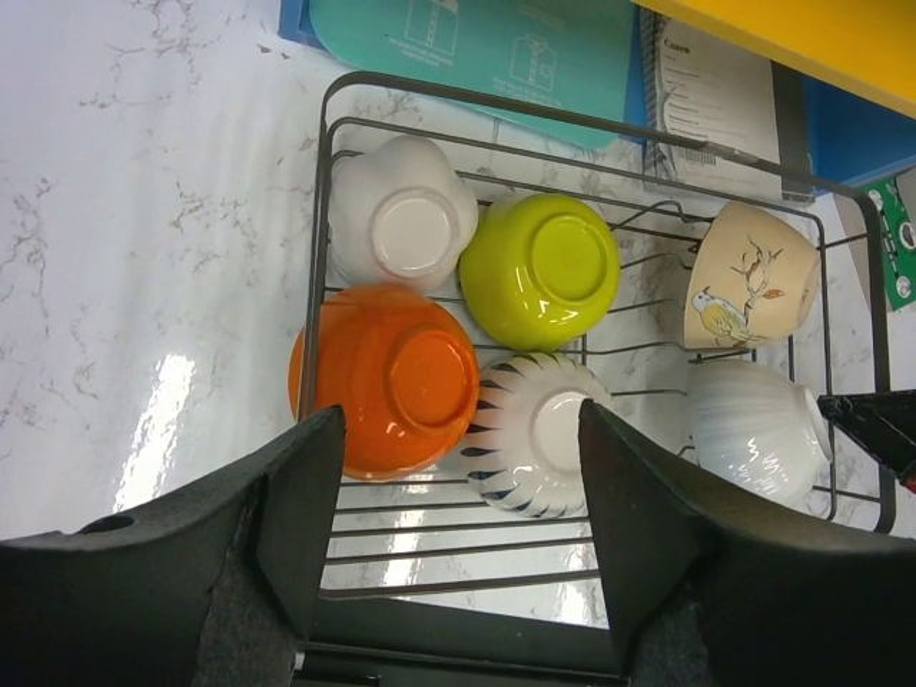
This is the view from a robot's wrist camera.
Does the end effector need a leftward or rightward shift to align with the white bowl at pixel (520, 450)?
Right
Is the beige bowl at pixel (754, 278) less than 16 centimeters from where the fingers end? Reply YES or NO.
NO
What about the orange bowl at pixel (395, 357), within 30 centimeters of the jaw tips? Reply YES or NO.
YES
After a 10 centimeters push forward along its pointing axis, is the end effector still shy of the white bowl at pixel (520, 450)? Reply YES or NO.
NO
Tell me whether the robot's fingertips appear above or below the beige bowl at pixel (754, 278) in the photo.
Below
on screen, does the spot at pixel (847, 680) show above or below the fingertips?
Below
